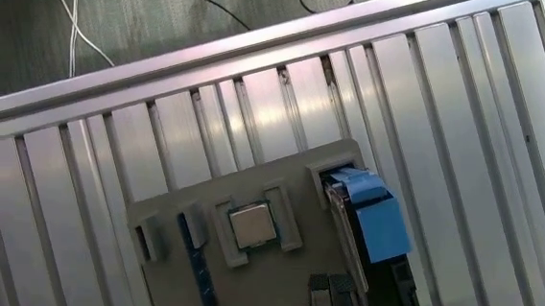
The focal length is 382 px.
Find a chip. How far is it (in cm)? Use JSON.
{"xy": [251, 225], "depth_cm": 31.4}
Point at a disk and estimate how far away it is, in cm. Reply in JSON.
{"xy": [373, 216], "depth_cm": 17.7}
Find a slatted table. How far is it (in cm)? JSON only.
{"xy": [499, 123], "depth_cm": 34.2}
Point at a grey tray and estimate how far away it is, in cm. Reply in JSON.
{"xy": [251, 296], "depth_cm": 32.3}
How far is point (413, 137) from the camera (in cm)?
34.0
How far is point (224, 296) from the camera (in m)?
0.323
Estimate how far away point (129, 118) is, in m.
0.336
